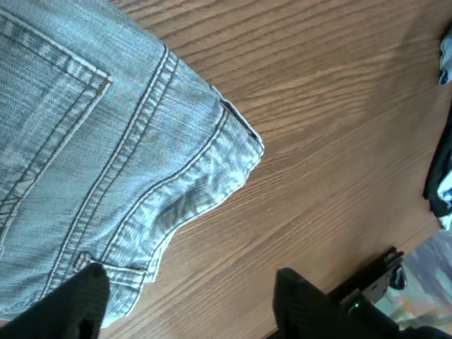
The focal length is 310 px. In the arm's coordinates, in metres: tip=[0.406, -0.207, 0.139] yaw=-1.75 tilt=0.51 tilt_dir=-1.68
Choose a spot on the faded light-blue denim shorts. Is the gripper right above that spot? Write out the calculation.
Faded light-blue denim shorts: at (71, 145)
Spot straight below the gripper: (95, 151)
Error right in the picture ~ -0.013 m
Error up in the picture ~ 0.007 m
Picture right, in the arm's axes = (cos(yaw), sin(yaw)) = (cos(-1.75), sin(-1.75)) = (-0.178, -0.984)
Picture up, in the arm's axes = (-sin(yaw), cos(yaw)) = (0.984, -0.178)
Move = error right * picture right + error up * picture up = -0.013 * (-0.178, -0.984) + 0.007 * (0.984, -0.178) = (0.009, 0.012) m
Goal = tip + move = (0.406, -0.207) + (0.009, 0.012) = (0.415, -0.195) m
Distance to move = sqrt(0.009**2 + 0.012**2) = 0.015 m
Lined up (within 0.02 m)? 0.015 < 0.02, so yes
